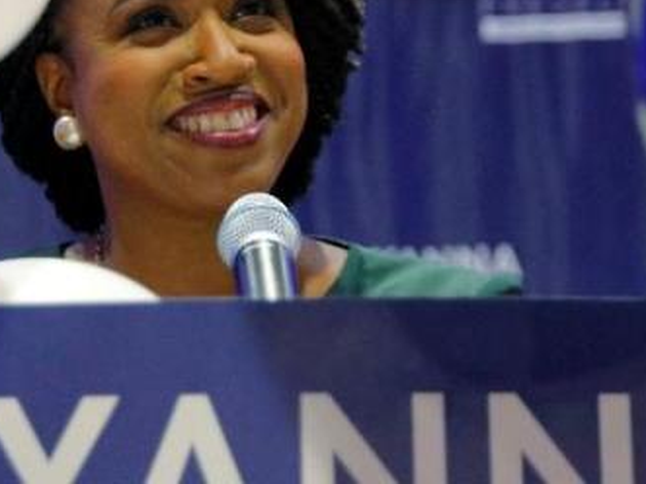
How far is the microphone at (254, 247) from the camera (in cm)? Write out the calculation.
Opposite edges: (260, 192), (261, 301)
Real span across the view ≈ 6.2 cm
Apparent span = sqrt((261 - 260)^2 + (301 - 192)^2) = 109 px
Focal length ≈ 5320 px
Depth = focal length * real span / apparent span = 5320 * 6.2 / 109 = 302.6 cm
